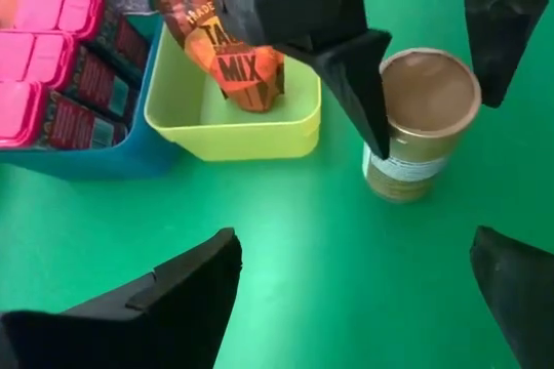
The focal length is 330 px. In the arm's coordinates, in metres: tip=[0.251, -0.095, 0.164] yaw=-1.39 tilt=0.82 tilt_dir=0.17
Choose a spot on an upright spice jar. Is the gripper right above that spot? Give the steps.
Upright spice jar: pixel (420, 123)
Going straight down, the gripper lands at: (338, 307)
Gap right in the image ≈ 0.039 m
Gap up in the image ≈ 0.076 m
Image right, in the arm's axes = (cos(yaw), sin(yaw)) = (cos(-1.39), sin(-1.39)) = (0.180, -0.984)
Image up, in the arm's axes = (-sin(yaw), cos(yaw)) = (0.984, 0.180)
Move = gap right * image right + gap up * image up = 0.039 * (0.180, -0.984) + 0.076 * (0.984, 0.180) = (0.082, -0.025) m
Target = tip + move = (0.251, -0.095) + (0.082, -0.025) = (0.333, -0.120) m
Length of the move = sqrt(0.082^2 + (-0.025)^2) = 0.086 m
Lined up (within 0.02 m)? 0.086 >= 0.02, so no
